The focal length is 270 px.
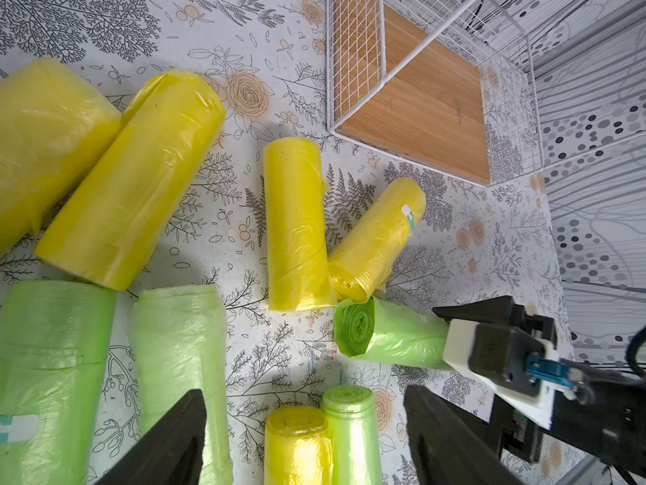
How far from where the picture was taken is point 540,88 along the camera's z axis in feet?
2.217

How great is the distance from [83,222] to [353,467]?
242 mm

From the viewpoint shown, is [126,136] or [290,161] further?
[290,161]

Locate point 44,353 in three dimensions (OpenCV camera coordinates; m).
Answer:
(-0.135, 0.050, 0.121)

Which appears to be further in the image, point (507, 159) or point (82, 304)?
point (507, 159)

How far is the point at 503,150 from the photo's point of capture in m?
0.520

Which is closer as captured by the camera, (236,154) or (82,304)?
(82,304)

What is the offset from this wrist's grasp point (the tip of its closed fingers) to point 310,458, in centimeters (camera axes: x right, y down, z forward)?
(-0.2, 8.7, 9.0)

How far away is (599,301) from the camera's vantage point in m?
0.577

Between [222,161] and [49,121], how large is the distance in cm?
11.2

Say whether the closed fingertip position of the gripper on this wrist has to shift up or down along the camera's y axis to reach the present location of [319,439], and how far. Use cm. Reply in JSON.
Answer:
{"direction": "down", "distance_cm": 7.8}

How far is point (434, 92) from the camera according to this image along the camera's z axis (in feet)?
1.316

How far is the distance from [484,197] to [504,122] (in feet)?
0.593

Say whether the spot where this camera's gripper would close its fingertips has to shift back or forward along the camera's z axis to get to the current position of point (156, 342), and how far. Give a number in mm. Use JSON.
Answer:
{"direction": "forward", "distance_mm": 56}

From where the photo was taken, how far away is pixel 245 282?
228mm

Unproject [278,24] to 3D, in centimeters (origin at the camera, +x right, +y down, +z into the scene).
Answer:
(-4.8, -21.4, 28.4)

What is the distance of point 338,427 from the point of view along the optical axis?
214 mm

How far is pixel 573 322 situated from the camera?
606mm

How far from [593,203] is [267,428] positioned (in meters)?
0.733

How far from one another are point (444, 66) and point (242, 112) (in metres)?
0.339

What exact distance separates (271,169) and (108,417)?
198mm

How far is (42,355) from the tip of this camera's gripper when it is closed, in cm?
13.1

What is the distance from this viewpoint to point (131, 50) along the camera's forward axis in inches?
7.98

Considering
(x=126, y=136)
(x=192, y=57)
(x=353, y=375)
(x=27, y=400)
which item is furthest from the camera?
(x=353, y=375)

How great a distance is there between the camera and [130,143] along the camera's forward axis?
0.519ft

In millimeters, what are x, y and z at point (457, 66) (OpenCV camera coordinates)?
(209, -259, 447)

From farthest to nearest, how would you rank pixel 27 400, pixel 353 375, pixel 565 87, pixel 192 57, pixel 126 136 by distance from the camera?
pixel 565 87
pixel 353 375
pixel 192 57
pixel 126 136
pixel 27 400
